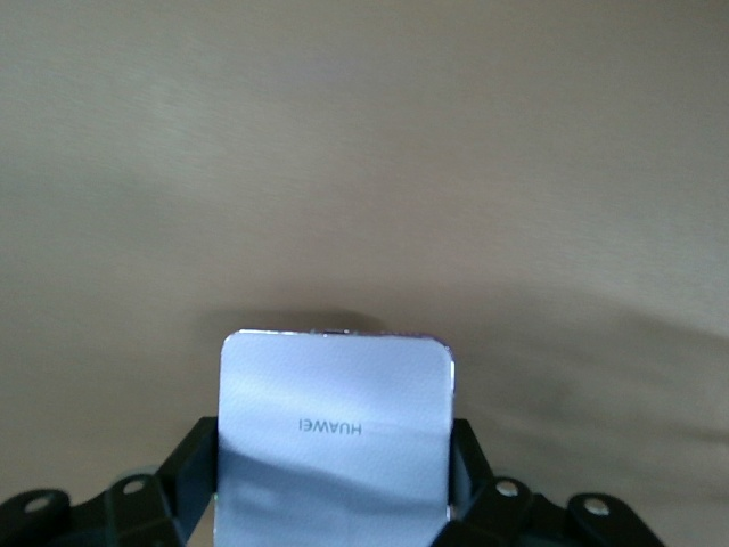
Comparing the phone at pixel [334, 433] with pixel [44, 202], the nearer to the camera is the phone at pixel [334, 433].
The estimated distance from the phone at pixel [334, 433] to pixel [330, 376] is 0.7 inches.
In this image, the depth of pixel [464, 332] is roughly 6.9 inches.
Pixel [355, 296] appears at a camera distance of 6.8 inches.
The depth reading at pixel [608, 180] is 6.8 inches.
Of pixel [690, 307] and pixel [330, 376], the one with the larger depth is pixel [690, 307].
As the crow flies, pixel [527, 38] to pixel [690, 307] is 5.0 inches.
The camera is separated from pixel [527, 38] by 6.5 inches.
